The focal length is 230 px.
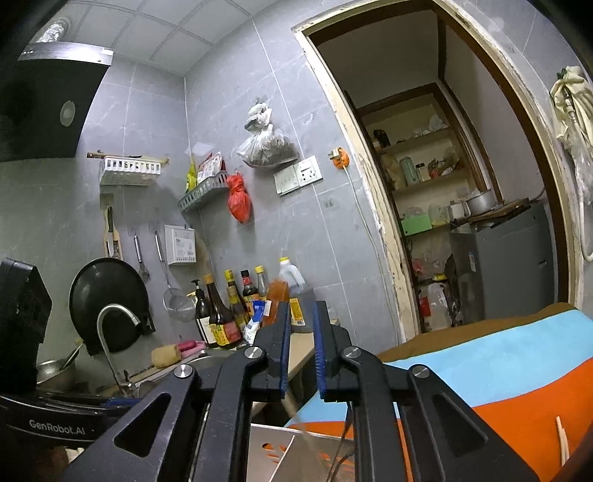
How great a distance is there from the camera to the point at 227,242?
3.105 feet

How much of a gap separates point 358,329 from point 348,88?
1.828 m

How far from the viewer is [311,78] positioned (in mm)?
681

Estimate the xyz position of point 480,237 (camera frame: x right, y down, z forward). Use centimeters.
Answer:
(79.8, -5.7, 76.3)

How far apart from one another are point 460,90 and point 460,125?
339mm

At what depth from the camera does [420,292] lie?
1.454m

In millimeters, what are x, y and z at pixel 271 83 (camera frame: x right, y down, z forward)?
(-109, -690, 758)

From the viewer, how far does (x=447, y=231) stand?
5.294 feet

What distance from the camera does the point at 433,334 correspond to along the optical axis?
1.264 feet

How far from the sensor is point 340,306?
2.420 ft

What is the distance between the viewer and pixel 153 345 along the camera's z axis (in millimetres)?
661

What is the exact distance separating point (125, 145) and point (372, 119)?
1.964 m

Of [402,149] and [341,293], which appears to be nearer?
[341,293]

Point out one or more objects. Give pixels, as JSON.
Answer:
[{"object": "blurred pale stick", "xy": [297, 412]}]

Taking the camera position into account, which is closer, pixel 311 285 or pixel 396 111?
pixel 311 285

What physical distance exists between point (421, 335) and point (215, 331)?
637 millimetres

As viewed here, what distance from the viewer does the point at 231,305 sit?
821 mm

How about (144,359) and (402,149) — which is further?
(402,149)
